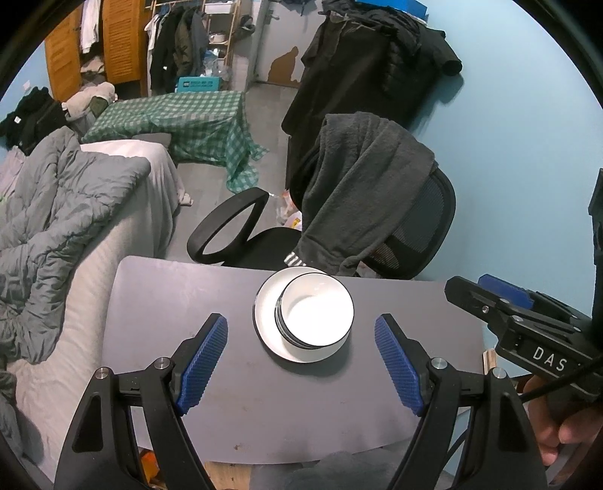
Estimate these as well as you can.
- estimated depth of the surface at (448, 218): 458 millimetres
- the surface at (193, 184) camera distance: 1259 millimetres
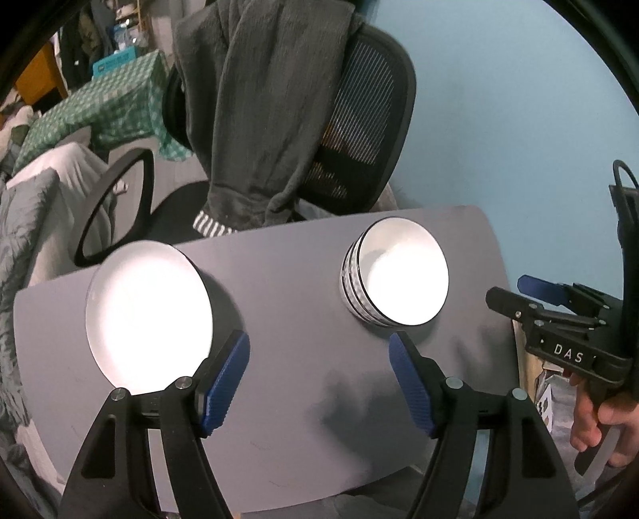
- estimated depth of the surface at (478, 301): 334 millimetres
- the surface at (297, 325) camera distance: 271 millimetres
